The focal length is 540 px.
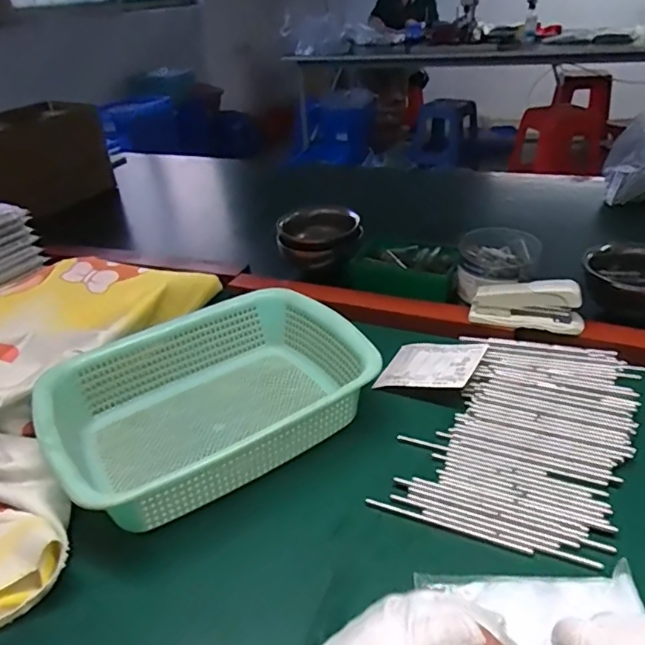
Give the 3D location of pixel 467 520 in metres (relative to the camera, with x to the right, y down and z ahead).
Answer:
(0.119, 0.162, 0.440)

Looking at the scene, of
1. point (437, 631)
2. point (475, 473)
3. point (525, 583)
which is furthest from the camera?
point (475, 473)

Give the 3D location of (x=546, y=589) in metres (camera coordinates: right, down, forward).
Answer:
(0.160, 0.191, 0.383)

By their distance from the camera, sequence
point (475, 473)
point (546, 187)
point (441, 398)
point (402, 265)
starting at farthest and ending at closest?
point (546, 187)
point (402, 265)
point (441, 398)
point (475, 473)

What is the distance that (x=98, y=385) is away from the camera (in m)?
0.565

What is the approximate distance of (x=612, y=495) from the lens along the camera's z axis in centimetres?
44.9

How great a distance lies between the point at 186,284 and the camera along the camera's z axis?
2.387 ft

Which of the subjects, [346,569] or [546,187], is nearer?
[346,569]

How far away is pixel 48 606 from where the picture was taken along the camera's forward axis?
408 mm

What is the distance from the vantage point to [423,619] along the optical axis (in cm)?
31.1

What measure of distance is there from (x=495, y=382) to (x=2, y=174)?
0.965 metres

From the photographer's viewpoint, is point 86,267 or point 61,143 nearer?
point 86,267

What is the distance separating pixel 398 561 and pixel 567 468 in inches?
6.97

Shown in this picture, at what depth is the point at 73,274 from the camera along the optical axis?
29.24 inches

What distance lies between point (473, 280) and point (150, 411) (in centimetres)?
40.9

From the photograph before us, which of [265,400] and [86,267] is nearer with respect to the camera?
[265,400]

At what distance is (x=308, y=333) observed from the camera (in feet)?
2.089

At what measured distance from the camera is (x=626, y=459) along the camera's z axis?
471 millimetres

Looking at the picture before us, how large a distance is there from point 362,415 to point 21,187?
2.970ft

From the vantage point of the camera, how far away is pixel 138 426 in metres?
0.572

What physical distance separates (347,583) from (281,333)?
31.9 cm

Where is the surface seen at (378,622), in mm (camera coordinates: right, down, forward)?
(33, 176, 315)

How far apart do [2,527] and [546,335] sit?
572mm
